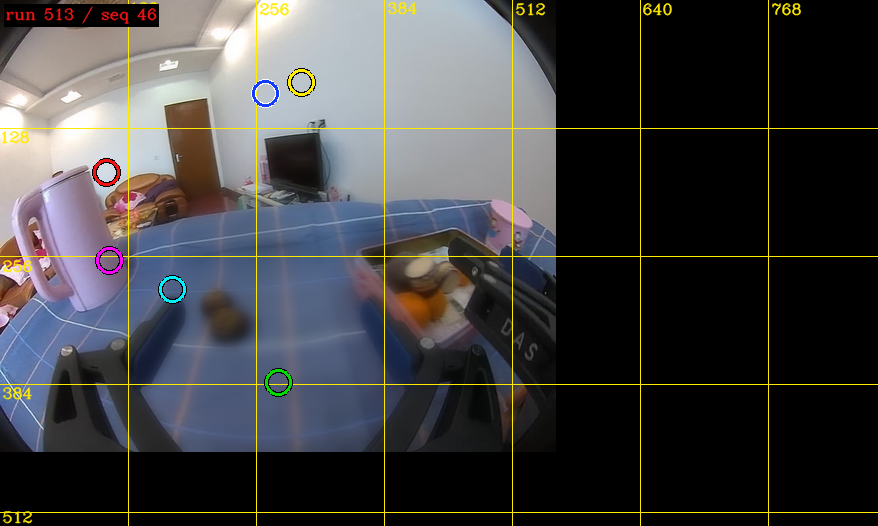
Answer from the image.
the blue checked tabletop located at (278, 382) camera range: 0.147 metres
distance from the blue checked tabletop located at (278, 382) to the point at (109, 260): 0.314 metres
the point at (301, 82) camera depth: 1.460 metres
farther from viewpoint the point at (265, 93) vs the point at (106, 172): the point at (106, 172)
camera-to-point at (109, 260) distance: 0.275 metres
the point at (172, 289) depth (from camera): 0.277 metres
